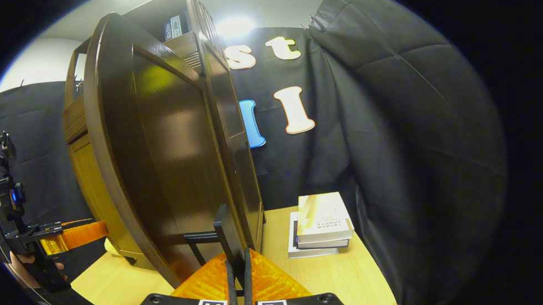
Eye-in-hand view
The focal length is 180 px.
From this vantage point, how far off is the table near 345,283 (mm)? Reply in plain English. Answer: The distance from the camera to the table near 345,283 is 317 mm.
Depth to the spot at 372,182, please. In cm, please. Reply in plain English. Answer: The camera sees the spot at 372,182 at a depth of 82.4 cm.
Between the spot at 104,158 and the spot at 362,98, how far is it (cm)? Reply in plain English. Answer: The vector from the spot at 362,98 to the spot at 104,158 has a length of 101.7 cm.
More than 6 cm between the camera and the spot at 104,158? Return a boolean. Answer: true
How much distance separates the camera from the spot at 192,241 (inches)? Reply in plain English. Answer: The spot at 192,241 appears at a camera distance of 4.8 in.
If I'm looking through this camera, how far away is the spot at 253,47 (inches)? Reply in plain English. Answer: The spot at 253,47 appears at a camera distance of 41.6 in.
